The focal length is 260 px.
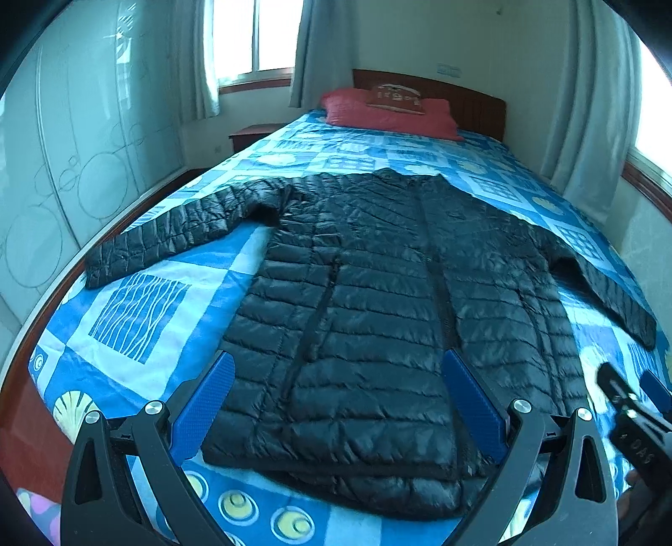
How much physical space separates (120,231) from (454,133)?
7.857 feet

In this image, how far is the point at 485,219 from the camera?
50.1cm

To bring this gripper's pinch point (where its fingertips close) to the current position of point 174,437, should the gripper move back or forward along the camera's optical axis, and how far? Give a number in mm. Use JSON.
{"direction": "back", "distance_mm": 76}

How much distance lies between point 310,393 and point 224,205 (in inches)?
16.13

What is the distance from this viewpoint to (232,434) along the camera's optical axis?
177mm

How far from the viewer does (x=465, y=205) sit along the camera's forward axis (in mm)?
542

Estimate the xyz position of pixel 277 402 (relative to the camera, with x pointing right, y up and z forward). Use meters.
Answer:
(-0.054, -0.109, 0.207)

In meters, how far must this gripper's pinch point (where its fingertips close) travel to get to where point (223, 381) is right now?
0.06

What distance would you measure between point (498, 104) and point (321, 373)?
2058 millimetres

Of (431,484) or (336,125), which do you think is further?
(336,125)

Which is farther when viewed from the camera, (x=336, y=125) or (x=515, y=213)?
(x=336, y=125)

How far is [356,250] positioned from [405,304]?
11.0 centimetres

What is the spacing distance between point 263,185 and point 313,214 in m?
0.13

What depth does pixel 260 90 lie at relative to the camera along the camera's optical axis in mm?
1534

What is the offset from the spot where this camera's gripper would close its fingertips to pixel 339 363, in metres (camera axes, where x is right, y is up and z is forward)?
(0.002, -0.044, 0.108)

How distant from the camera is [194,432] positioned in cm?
6.5

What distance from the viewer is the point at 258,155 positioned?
80.0 centimetres

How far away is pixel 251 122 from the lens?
67.04 inches

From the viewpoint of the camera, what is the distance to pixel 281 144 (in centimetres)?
91.3

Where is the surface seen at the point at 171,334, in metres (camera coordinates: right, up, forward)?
(-0.208, -0.068, 0.270)

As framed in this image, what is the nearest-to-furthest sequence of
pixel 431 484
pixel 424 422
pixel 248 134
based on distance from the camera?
1. pixel 431 484
2. pixel 424 422
3. pixel 248 134

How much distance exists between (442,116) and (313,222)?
1385 mm

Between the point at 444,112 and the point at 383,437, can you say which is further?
the point at 444,112

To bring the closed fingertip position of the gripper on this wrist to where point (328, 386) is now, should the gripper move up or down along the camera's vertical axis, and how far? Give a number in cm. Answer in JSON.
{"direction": "down", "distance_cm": 5.8}

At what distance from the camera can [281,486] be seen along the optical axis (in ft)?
0.52

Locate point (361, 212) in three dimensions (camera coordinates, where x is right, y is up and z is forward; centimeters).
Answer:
(4.4, 12.6, 46.4)

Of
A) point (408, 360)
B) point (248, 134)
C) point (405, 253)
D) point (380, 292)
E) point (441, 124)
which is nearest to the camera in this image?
point (408, 360)
